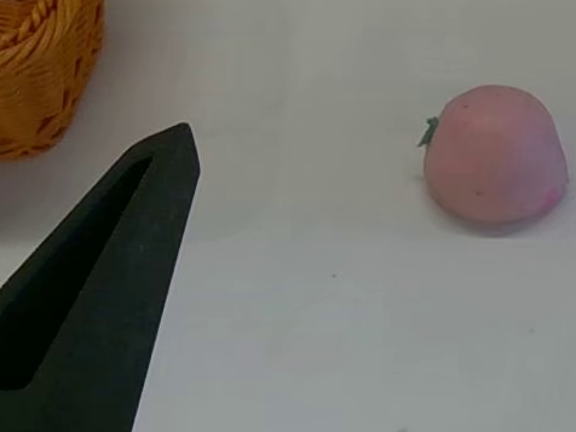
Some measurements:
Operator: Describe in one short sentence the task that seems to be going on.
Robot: The gripper may be about to pick up a round item from the white surface, perhaps to put it in the basket.
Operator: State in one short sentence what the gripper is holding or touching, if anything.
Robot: The gripper doesn't appear to be holding or touching anything in view.
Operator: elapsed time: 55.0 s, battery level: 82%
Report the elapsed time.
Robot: 55.0 s
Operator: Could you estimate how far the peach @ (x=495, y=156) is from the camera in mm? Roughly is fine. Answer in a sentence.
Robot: The peach @ (x=495, y=156) sits about 306 mm away.
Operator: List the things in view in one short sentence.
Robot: A pink round fruit-like object with a bit of green, part of an orange-brown woven basket, a black gripper finger and a white surface are in view.
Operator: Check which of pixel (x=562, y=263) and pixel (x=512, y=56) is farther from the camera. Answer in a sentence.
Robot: Pixel (x=512, y=56) lies farther out.
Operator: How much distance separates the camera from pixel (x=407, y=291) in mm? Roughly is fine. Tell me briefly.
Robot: Maybe 313 mm.
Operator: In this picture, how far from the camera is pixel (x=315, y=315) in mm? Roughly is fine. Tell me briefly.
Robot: About 312 mm from the camera.
